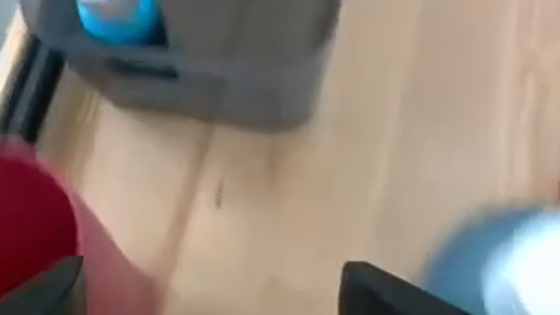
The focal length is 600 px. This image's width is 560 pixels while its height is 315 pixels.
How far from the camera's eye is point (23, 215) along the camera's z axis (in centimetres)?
19.9

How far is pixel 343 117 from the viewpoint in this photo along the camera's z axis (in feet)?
1.043

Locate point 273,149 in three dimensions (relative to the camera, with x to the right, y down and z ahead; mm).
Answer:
(-5, -4, 313)

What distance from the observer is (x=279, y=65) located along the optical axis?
0.824 feet

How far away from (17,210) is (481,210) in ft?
0.681

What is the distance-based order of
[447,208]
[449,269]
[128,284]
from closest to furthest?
[449,269]
[128,284]
[447,208]

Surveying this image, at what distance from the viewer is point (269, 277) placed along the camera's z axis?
0.948 feet

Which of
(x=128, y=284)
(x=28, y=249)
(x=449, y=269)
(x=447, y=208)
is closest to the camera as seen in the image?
(x=449, y=269)

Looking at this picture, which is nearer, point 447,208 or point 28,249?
point 28,249

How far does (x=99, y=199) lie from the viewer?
30.6 cm

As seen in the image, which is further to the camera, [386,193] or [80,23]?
[386,193]

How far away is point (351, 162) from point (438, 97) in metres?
0.054

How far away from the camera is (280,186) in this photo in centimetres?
30.5

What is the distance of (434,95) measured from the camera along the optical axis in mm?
320

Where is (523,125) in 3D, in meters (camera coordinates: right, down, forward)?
(0.112, -0.014, 0.312)

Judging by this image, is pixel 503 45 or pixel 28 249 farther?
pixel 503 45

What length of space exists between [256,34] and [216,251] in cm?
12.3

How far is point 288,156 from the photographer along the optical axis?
1.021 feet

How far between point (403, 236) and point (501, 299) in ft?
0.545

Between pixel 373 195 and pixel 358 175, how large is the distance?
0.040 ft

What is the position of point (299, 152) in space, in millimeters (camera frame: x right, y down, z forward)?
(8, -2, 312)

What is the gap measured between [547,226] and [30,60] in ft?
0.909

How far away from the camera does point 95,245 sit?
0.185m
